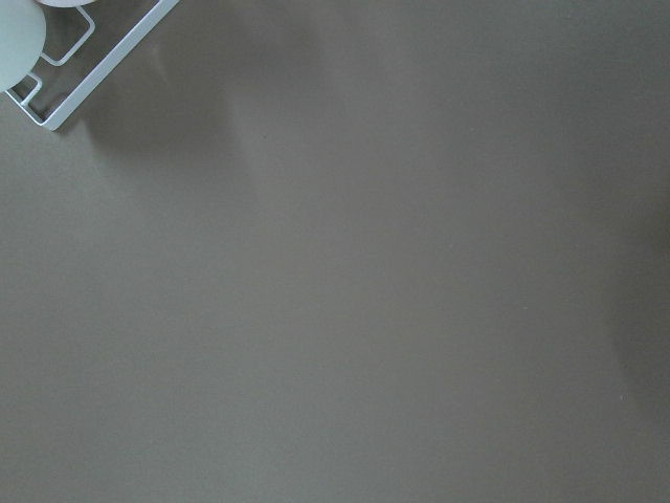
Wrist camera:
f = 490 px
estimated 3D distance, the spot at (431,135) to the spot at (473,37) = 81mm
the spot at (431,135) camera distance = 364mm
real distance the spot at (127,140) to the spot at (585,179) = 349mm
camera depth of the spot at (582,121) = 357mm
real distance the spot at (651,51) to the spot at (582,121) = 72mm
